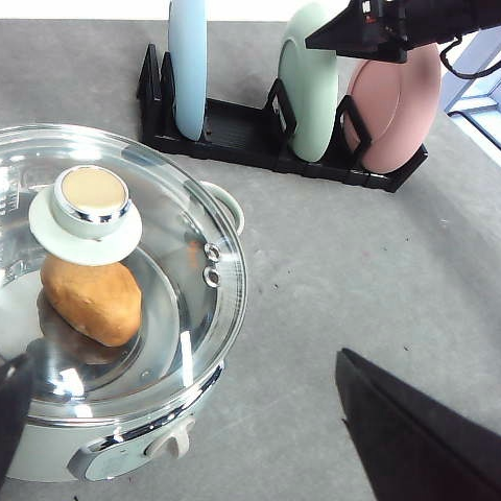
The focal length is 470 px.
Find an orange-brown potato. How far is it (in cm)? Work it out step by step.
Position in the image: (92, 300)
Edges: (45, 297), (141, 307)
Size in the image = √((141 − 45)² + (307 − 297)²) = 97 px
Actual size ≈ 7.5 cm
Distance = focal length × actual size ÷ size in the image = 470 × 7.5 ÷ 97 = 36.3 cm
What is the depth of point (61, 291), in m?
0.36
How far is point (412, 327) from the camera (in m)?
0.58
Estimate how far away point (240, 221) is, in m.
0.42
